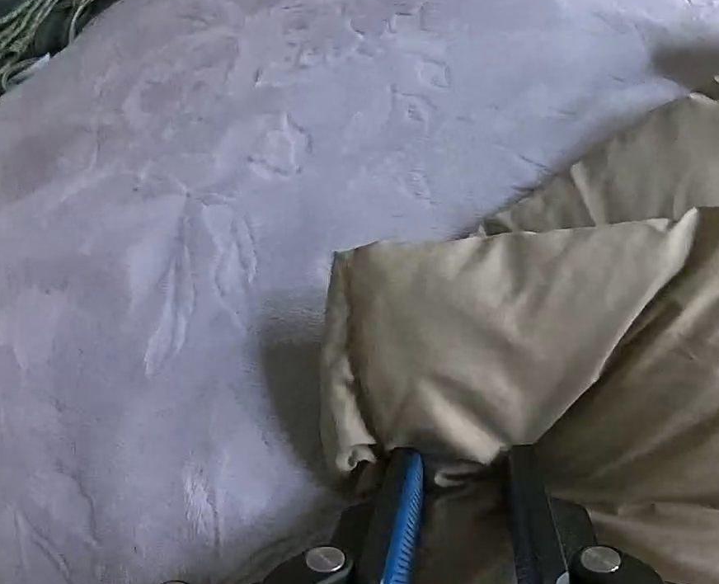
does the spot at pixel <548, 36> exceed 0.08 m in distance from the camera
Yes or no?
Yes.
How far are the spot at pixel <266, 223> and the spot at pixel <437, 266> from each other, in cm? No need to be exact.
8 cm or so.
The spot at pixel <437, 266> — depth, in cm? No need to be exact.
I'd say 11 cm.
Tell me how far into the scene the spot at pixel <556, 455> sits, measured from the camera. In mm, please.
Its depth is about 90 mm.
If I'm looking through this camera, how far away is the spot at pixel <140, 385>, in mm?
The depth is 141 mm.
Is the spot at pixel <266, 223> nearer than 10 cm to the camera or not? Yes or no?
No.
